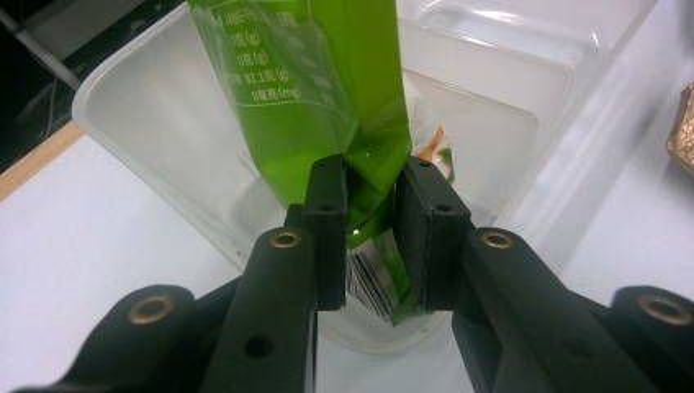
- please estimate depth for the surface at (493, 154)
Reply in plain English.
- Looks like 186 millimeters.
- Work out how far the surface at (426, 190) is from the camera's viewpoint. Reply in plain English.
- Looks like 89 millimeters.
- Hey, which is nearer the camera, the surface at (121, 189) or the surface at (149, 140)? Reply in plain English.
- I'd say the surface at (149, 140).
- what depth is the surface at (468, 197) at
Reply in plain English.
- About 176 millimeters from the camera.
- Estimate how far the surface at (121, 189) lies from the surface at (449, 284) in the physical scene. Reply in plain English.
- ~231 millimeters
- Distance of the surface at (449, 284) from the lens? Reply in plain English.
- Its depth is about 85 millimeters.
